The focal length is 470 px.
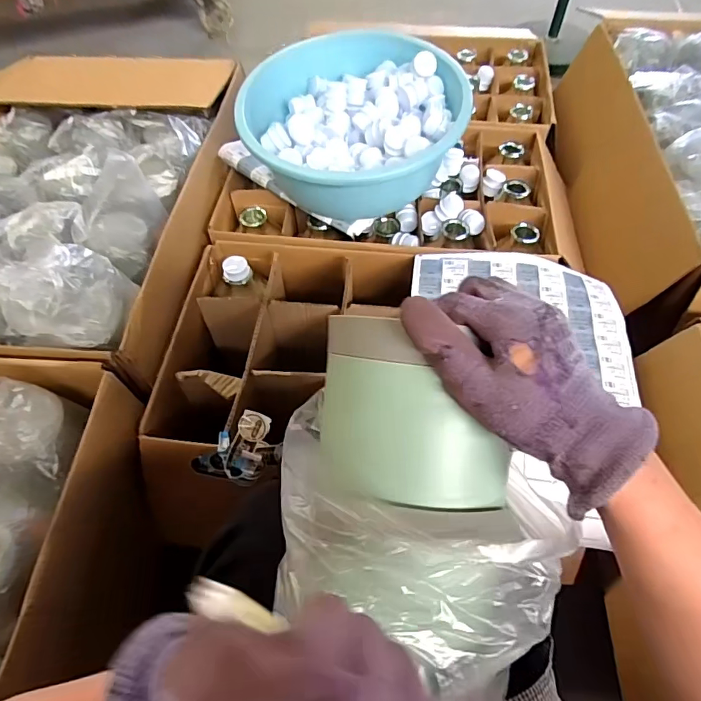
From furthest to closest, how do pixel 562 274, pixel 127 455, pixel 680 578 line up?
pixel 562 274 > pixel 127 455 > pixel 680 578

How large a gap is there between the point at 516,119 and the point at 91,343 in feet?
2.960

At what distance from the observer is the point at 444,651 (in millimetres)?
262

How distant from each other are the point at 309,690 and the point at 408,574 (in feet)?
0.503

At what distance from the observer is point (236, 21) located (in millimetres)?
1822

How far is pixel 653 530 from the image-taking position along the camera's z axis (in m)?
0.240

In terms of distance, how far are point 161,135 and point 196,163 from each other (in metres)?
0.096

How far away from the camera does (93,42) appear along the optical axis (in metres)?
1.775

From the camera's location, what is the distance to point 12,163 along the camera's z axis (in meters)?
0.854

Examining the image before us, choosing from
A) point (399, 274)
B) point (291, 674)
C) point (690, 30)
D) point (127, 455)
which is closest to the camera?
point (291, 674)

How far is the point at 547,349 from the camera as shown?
246 millimetres

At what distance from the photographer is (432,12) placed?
178.0 cm

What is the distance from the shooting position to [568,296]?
2.285 feet

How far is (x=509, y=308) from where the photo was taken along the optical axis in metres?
0.253

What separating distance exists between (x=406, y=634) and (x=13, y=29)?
2.185 metres

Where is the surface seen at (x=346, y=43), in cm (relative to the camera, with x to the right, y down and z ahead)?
(-0.6, -52.8, 81.8)

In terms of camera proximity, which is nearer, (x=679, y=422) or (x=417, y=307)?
(x=417, y=307)

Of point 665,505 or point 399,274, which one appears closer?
point 665,505

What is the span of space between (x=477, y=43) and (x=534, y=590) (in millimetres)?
1256

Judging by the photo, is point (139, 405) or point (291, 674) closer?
point (291, 674)

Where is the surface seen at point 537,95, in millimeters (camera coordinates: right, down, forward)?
(415, -564, 1050)

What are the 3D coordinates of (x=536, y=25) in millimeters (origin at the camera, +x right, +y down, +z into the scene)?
(639, -1116, 1627)

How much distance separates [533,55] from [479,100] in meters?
0.225
